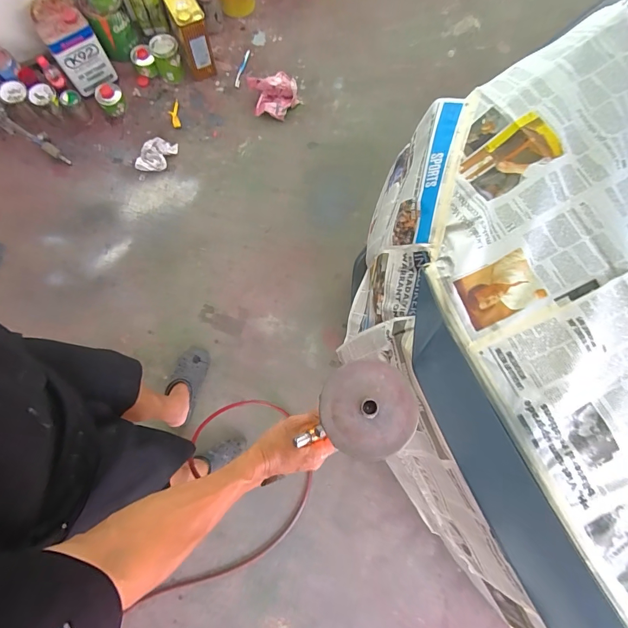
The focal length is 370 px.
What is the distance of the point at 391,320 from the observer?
2.654 ft

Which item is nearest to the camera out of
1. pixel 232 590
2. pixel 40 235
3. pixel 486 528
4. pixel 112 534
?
pixel 112 534

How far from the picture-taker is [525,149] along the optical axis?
66.9 centimetres

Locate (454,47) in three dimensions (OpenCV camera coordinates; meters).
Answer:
(0.660, -1.247, 1.729)

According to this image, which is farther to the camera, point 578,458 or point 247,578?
point 247,578

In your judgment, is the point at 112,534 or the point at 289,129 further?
the point at 289,129

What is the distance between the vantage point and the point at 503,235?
0.673 metres

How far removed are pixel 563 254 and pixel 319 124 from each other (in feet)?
4.155

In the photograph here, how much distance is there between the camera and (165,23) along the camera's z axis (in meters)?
1.661

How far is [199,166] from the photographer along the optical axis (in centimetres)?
156.8

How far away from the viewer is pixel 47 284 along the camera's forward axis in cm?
141.9

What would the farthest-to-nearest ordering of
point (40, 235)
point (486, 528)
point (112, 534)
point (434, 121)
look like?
1. point (40, 235)
2. point (434, 121)
3. point (486, 528)
4. point (112, 534)

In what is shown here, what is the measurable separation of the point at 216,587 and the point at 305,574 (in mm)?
288

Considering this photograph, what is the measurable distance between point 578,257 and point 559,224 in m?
0.067

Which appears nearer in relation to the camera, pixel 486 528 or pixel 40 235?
pixel 486 528

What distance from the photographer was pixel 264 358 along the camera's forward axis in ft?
4.493

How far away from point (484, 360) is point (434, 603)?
1076mm

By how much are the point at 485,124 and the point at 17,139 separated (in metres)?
1.868

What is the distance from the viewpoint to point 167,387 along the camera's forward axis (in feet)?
4.115

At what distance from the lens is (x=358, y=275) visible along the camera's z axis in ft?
4.132

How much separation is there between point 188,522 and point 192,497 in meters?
0.029

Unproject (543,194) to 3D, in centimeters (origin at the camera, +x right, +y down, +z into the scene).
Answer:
(40.4, -21.1, 65.1)

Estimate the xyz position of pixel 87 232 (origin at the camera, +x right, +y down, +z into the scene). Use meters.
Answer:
(-0.929, -0.334, 1.509)
